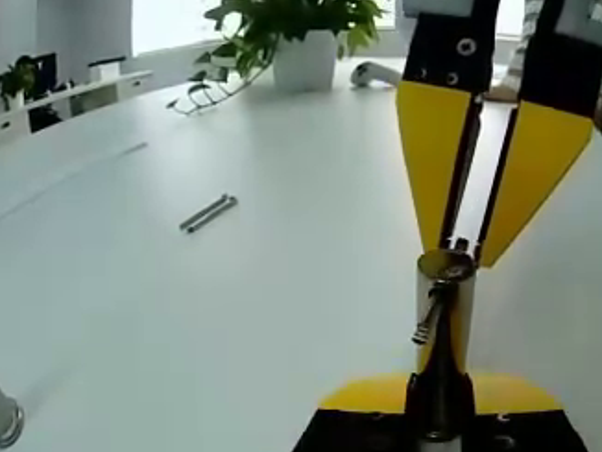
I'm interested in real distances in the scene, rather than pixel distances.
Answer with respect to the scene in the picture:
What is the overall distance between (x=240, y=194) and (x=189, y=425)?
0.205 meters

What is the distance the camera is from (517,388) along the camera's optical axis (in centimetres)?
8.0

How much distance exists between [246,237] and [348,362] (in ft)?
0.395

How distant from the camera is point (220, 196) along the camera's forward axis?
307 mm

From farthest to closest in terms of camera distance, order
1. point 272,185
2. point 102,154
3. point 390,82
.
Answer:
point 390,82, point 102,154, point 272,185

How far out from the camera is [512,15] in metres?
1.852

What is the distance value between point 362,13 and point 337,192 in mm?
617

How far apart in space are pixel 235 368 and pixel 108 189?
0.283 m

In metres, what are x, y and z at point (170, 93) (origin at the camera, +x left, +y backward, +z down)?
(0.394, -1.031, -0.357)

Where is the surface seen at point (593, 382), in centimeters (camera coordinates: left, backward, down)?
(-10.0, -10.4, 6.1)

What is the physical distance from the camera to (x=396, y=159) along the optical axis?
0.349 m

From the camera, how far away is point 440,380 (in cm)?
9.2

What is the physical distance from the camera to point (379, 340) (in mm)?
150

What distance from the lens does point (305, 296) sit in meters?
0.183

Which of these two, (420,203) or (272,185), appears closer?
(420,203)

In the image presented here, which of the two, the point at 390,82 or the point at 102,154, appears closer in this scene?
the point at 102,154

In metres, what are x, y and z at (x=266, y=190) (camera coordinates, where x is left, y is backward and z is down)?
(0.027, -0.306, -0.027)

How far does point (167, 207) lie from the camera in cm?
29.7

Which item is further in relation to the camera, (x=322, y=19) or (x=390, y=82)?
(x=390, y=82)

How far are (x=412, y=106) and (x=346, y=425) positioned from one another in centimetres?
8.2

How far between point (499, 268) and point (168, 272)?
18.1cm

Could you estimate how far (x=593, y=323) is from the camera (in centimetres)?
12.9

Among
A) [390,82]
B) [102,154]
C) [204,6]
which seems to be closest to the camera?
[102,154]
